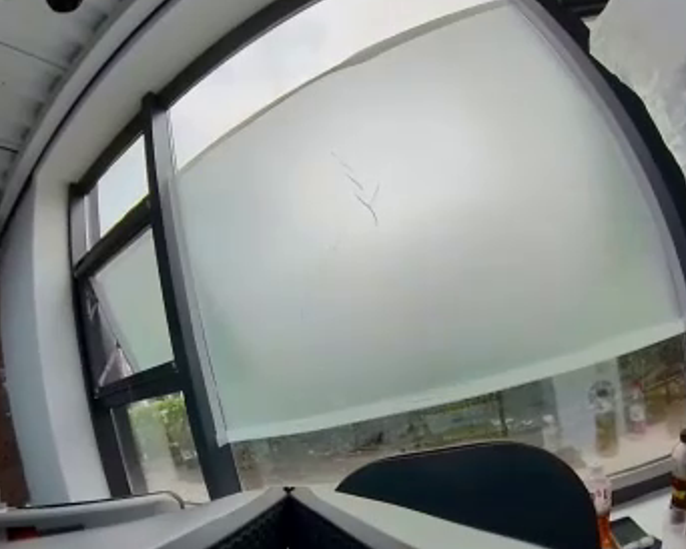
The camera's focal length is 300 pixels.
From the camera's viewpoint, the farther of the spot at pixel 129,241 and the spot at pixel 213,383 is the spot at pixel 129,241.
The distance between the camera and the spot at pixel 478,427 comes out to 77.1 cm.
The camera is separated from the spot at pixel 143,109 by 135.1 cm.
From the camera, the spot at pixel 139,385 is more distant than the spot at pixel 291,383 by 17.5 cm.
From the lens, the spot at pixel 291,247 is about 103.4 cm away.
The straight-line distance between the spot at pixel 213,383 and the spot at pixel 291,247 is 60.6 cm.
